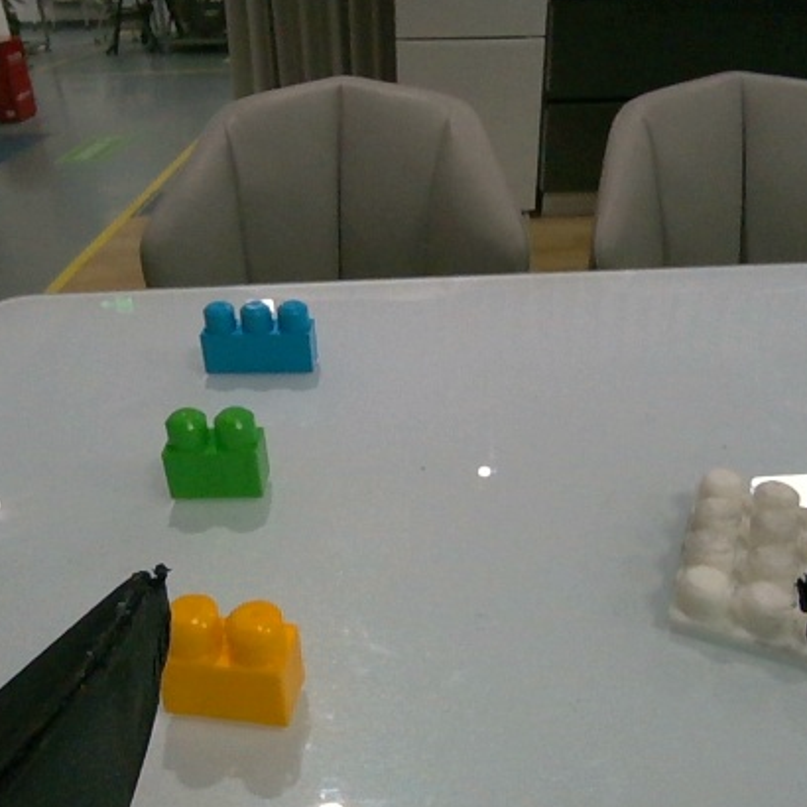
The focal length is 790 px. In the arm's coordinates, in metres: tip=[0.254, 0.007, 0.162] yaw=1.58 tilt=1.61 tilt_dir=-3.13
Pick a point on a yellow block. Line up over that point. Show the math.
Yellow block: pixel (233, 658)
Spot straight below the gripper: below the picture
Error right in the picture ~ -0.079 m
Error up in the picture ~ 0.187 m
Picture right, in the arm's axes = (cos(yaw), sin(yaw)) = (cos(1.58), sin(1.58)) = (-0.009, 1.000)
Picture up, in the arm's axes = (-sin(yaw), cos(yaw)) = (-1.000, -0.009)
Move = error right * picture right + error up * picture up = -0.079 * (-0.009, 1.000) + 0.187 * (-1.000, -0.009) = (-0.186, -0.081) m
Goal = tip + move = (0.254, 0.007) + (-0.186, -0.081) = (0.068, -0.074) m
Length of the move = sqrt((-0.186)**2 + (-0.081)**2) = 0.203 m
Lined up before moving (within 0.02 m)? 0.203 >= 0.02, so no
